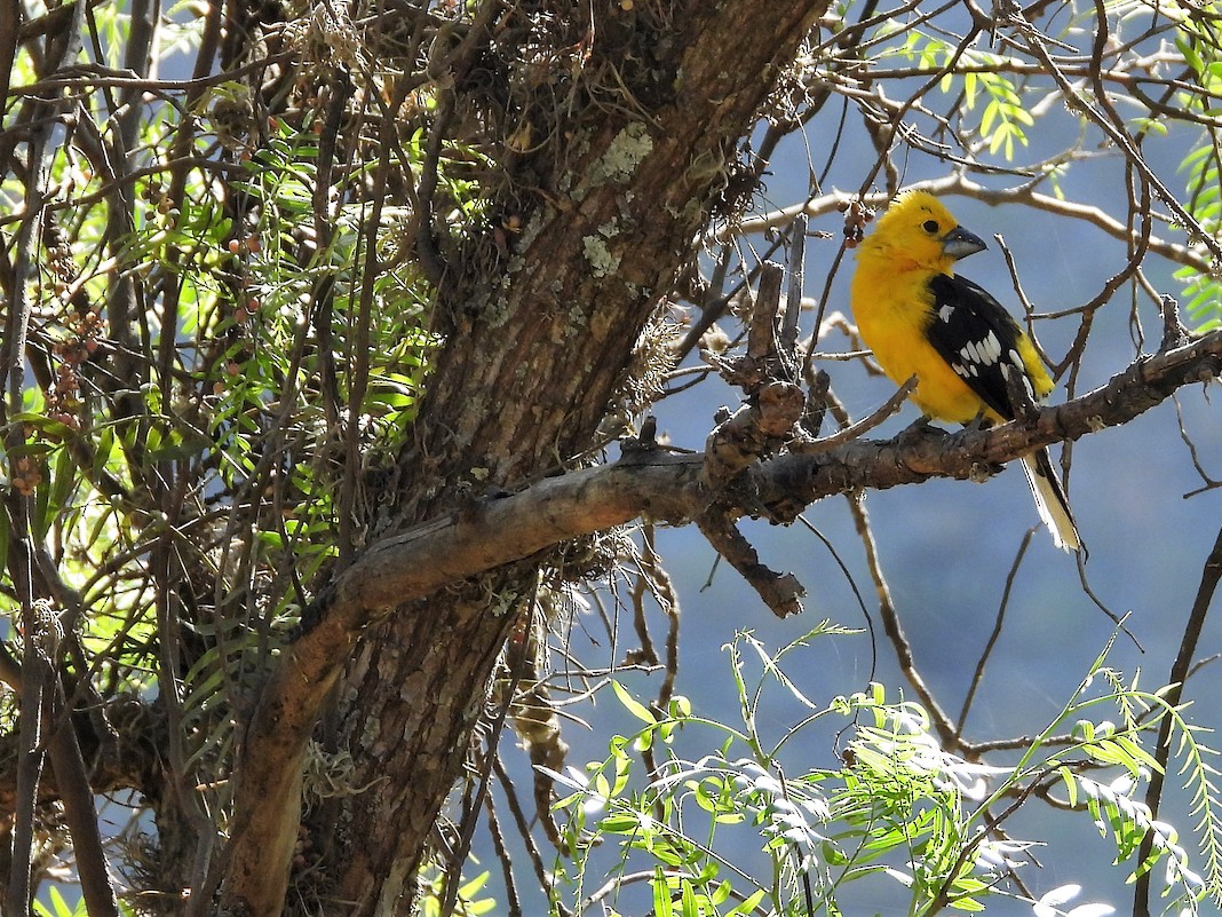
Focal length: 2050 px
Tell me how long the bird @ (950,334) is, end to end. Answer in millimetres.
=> ~195mm
